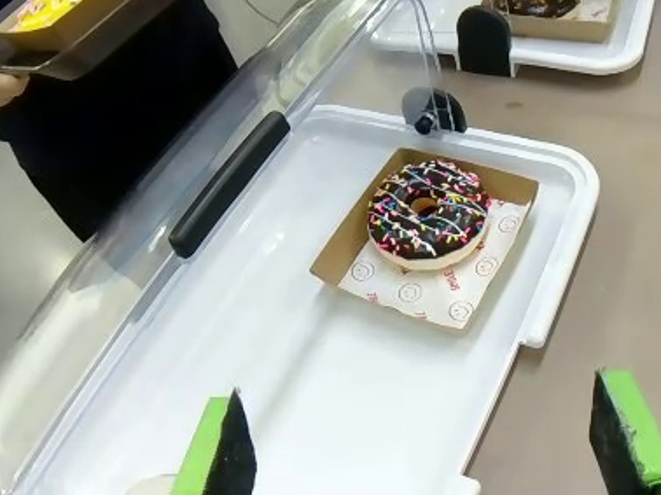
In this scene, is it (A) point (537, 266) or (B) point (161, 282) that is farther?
(A) point (537, 266)

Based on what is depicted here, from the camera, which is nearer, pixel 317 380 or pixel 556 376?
pixel 556 376

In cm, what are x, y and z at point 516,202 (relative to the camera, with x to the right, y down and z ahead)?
(14.4, -3.5, 47.4)

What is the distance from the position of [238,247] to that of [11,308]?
5.496 feet

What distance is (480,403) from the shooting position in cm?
39.2

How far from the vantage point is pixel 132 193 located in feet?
1.205

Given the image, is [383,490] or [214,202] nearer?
[214,202]

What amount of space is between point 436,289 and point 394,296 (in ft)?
0.101

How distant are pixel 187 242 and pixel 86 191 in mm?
538

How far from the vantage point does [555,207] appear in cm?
46.7

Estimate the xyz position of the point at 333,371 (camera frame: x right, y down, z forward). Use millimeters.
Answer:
(1, 89, 448)

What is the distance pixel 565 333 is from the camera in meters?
0.421

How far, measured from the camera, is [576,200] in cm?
45.4

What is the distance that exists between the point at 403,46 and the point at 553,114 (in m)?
0.188

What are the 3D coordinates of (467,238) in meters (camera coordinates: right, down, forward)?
(0.100, -0.006, 0.453)

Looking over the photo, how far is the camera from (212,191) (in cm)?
30.6

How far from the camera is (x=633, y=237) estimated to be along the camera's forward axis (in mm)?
449

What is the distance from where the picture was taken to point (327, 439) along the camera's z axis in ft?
1.371

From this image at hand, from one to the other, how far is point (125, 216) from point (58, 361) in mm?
93

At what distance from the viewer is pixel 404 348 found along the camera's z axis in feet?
1.452

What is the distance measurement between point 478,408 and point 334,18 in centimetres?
27.2

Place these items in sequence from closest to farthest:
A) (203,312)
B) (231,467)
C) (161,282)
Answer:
1. (231,467)
2. (161,282)
3. (203,312)

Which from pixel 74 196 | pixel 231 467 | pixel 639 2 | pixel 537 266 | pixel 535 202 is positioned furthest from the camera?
pixel 74 196
